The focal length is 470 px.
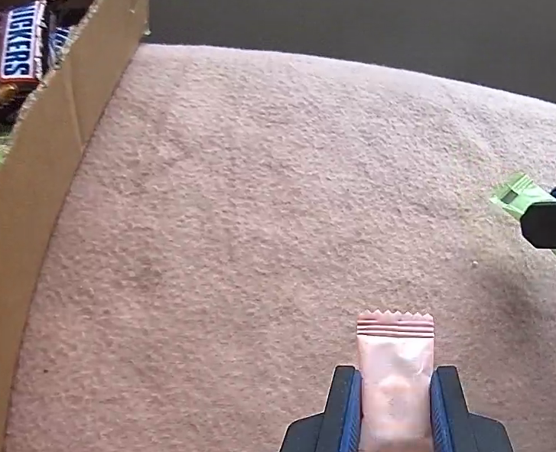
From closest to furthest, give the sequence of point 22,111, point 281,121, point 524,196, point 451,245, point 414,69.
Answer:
point 22,111, point 524,196, point 451,245, point 281,121, point 414,69

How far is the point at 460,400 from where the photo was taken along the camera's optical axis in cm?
9.6

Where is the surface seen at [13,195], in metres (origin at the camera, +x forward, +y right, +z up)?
(0.134, -0.086, 0.011)

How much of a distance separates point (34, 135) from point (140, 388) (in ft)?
0.30

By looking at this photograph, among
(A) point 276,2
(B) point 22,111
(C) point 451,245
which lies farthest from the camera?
(A) point 276,2

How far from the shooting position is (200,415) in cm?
15.1

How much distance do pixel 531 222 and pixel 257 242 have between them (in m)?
0.11

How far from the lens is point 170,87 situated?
22.3 centimetres

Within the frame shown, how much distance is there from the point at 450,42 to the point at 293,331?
690 mm

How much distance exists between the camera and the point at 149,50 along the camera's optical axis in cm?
23.8

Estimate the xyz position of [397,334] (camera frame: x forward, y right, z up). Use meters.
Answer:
(0.121, 0.031, -0.029)

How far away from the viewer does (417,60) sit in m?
0.74

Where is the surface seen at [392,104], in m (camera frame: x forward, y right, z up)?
(0.236, 0.058, 0.064)

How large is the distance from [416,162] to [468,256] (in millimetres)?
53

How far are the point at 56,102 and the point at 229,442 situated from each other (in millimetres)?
131

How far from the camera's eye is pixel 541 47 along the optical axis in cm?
68.5

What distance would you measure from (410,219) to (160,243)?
0.346ft

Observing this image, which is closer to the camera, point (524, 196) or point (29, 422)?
point (29, 422)

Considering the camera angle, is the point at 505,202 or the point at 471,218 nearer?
the point at 505,202

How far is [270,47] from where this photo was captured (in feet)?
2.42

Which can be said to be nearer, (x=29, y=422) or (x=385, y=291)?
(x=29, y=422)

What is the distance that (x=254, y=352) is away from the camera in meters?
0.16

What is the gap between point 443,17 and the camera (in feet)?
2.17
